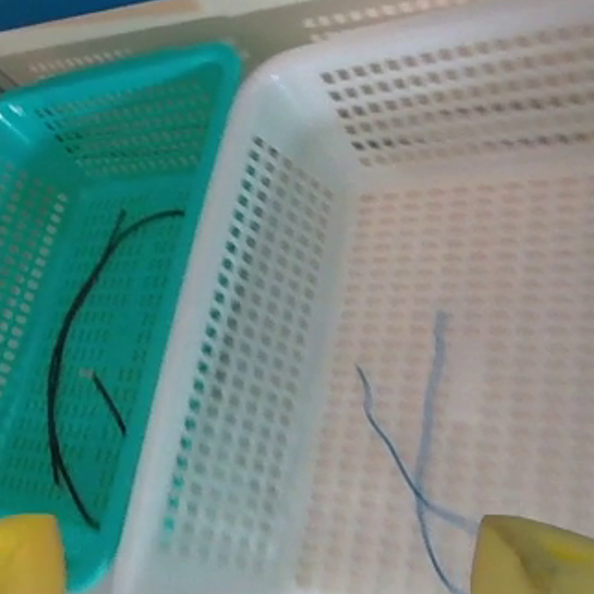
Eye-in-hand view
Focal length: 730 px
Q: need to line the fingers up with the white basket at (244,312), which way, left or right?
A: Left
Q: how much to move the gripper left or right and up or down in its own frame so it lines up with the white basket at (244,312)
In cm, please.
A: Left: 1.2 cm, down: 12.8 cm
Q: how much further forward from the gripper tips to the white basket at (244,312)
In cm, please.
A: 30.4 cm
